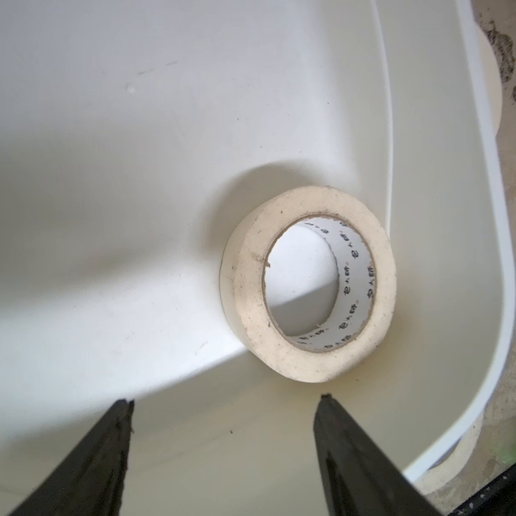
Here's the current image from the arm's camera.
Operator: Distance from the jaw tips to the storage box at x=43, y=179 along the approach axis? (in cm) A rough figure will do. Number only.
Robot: 11
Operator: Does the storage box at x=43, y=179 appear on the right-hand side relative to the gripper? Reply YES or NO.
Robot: NO
